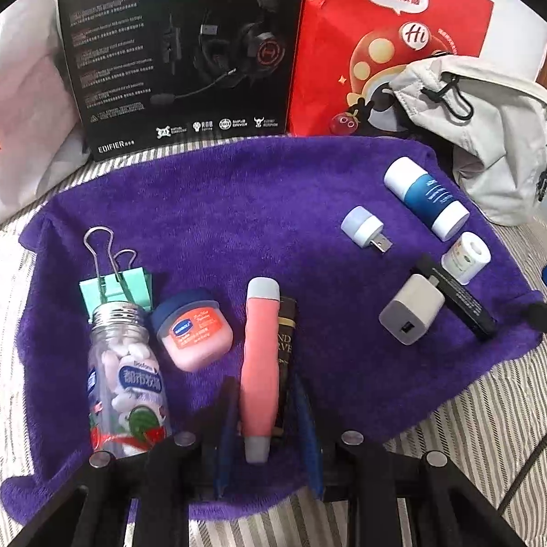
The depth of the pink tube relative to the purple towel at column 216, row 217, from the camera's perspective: closer.
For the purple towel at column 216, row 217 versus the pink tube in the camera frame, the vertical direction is up.
